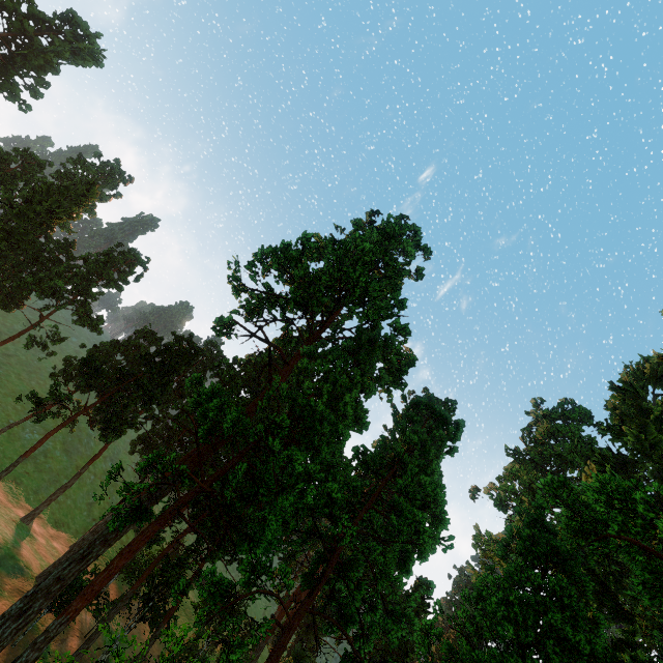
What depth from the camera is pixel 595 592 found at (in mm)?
34000

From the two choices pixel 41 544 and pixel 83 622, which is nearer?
pixel 83 622

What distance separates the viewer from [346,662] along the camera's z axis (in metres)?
17.3

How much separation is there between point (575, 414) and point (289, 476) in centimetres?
5385

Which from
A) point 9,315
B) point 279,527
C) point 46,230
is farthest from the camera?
point 9,315

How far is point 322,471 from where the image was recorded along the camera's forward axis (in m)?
19.4

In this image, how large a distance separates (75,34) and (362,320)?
289 feet

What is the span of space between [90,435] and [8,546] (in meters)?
37.9

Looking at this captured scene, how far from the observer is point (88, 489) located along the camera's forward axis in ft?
177

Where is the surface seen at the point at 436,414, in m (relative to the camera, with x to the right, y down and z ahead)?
(8.19, 6.49, 25.81)

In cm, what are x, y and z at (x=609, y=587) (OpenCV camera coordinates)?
(2774, 2557, 3306)

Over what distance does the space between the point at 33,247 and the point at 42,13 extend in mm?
51050

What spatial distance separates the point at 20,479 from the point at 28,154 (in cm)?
4709

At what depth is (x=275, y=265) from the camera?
2617 centimetres

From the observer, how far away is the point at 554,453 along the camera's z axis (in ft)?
154

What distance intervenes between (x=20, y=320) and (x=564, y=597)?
101 metres

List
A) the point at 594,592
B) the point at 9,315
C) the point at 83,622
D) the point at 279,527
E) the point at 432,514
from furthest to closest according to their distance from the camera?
1. the point at 9,315
2. the point at 594,592
3. the point at 83,622
4. the point at 432,514
5. the point at 279,527

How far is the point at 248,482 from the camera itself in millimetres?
20859

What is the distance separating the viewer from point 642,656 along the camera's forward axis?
24594mm

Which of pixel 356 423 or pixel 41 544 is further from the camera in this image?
pixel 41 544

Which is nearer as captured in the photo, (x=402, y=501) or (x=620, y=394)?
(x=402, y=501)

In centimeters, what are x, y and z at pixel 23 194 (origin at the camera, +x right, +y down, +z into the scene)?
(-4675, -2082, 5028)

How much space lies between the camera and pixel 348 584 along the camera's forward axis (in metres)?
18.1
